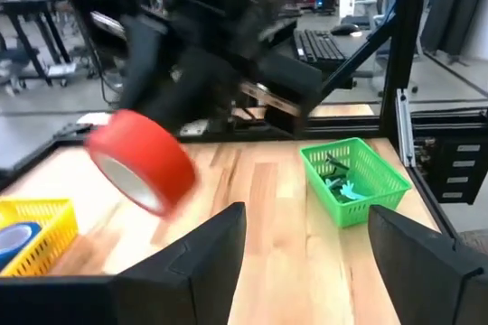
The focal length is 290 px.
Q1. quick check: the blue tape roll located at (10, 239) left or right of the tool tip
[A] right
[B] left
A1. B

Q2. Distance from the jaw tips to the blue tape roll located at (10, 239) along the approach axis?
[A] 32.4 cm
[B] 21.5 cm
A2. B

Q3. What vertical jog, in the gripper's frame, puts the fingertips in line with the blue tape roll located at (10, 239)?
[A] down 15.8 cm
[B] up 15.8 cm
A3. A

